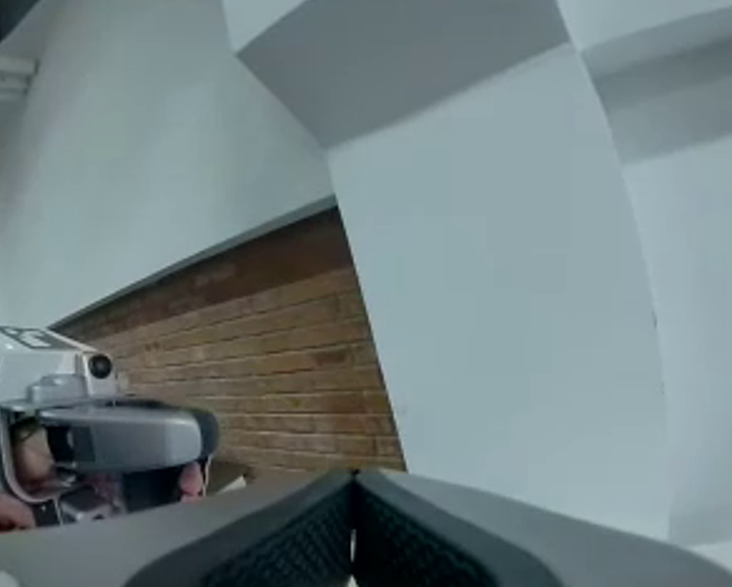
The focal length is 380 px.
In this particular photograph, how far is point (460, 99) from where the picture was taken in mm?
485

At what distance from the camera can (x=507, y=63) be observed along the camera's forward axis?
44.2cm

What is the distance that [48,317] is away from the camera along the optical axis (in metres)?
1.404

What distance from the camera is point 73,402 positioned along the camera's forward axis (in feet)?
0.625

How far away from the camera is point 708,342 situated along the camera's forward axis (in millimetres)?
487

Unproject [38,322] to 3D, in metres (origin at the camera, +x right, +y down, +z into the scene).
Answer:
(-1.561, 0.135, 1.480)

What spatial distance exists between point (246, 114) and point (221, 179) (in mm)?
154

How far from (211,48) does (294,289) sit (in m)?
0.622

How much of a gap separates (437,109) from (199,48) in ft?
2.241

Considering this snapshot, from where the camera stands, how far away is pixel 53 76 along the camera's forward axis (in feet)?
4.043

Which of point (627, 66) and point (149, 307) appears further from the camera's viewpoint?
point (149, 307)

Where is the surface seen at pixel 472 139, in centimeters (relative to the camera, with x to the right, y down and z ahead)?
(14.5, -21.0, 48.6)

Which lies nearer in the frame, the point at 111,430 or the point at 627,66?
the point at 111,430

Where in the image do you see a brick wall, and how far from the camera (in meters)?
(277, 342), 0.975 meters

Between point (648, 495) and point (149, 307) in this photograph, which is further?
point (149, 307)

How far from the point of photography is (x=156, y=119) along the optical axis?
896 millimetres

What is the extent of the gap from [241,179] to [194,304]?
1.672 ft

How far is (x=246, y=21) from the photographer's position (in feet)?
1.475
